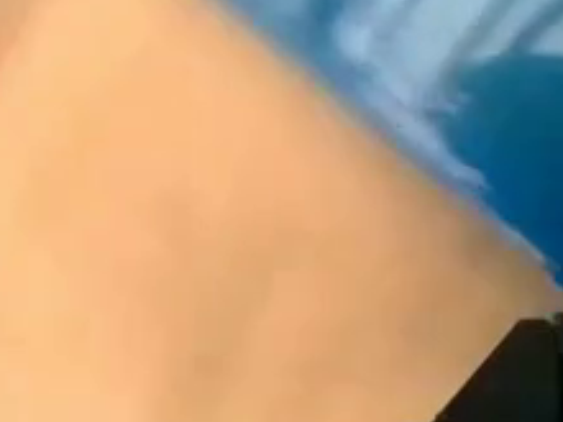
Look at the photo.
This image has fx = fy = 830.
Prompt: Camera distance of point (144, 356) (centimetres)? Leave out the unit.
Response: 11.8

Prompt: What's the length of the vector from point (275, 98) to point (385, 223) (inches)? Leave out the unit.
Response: 0.9

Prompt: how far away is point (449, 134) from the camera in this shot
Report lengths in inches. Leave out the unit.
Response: 4.1

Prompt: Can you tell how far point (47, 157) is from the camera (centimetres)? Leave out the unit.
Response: 12.1

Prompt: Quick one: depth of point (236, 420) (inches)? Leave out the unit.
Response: 4.5

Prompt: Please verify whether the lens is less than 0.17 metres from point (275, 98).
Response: yes

